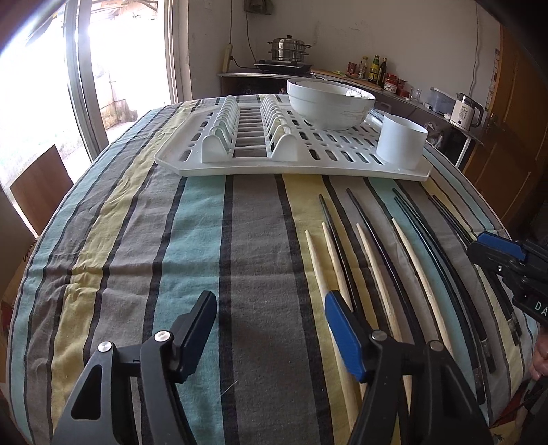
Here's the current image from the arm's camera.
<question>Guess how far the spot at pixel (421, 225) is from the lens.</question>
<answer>Roughly 7.2 inches.</answer>
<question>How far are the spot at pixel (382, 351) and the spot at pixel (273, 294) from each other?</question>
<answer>The distance is about 3.2 inches.</answer>
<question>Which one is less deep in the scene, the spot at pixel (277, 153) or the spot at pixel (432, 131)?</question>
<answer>Pretty sure it's the spot at pixel (277, 153).</answer>
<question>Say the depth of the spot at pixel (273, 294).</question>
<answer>5.3 inches or so.</answer>
